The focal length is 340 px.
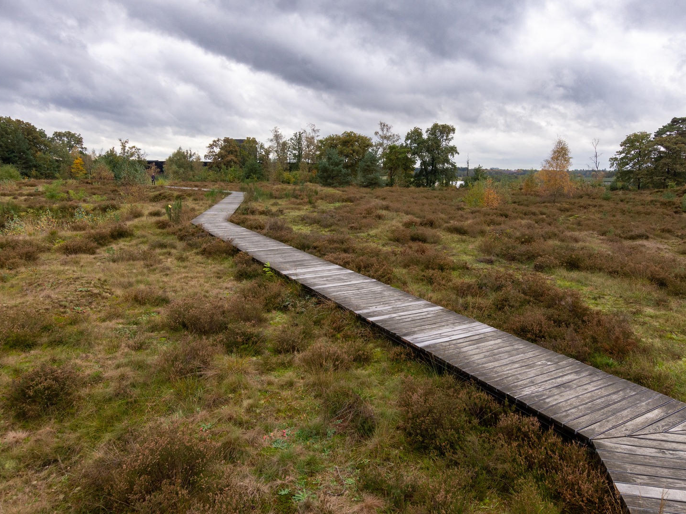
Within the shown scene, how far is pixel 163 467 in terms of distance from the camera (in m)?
2.77

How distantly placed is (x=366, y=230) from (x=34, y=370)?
36.2 ft

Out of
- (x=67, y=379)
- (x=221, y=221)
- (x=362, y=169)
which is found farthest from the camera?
(x=362, y=169)

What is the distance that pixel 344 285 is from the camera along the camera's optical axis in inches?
278

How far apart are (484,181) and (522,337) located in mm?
20494

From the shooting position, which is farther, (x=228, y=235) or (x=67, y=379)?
(x=228, y=235)

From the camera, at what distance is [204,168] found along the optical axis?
2152 inches

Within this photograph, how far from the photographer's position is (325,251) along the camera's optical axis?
1017cm

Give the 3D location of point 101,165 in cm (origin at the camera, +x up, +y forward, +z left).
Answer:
(830, 3286, 2176)

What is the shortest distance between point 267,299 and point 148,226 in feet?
29.5

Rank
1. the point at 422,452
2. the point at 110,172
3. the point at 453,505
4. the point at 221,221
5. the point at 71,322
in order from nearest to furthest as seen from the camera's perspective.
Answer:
the point at 453,505 < the point at 422,452 < the point at 71,322 < the point at 221,221 < the point at 110,172

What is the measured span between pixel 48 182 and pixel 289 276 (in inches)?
1320

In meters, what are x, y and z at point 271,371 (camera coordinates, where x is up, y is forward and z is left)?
(-1.52, 4.61, 0.93)

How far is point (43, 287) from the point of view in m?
6.80

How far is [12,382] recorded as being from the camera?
4.06m

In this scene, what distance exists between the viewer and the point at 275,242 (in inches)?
437

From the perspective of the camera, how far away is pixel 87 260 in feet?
29.7

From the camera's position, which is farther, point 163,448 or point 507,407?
point 507,407

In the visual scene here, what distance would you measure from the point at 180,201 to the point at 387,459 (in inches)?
552

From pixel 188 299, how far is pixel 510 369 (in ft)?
17.8

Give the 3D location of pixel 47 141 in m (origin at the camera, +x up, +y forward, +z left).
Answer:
(21.04, 66.26, 53.19)

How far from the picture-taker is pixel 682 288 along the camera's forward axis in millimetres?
6717

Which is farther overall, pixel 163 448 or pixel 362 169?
pixel 362 169
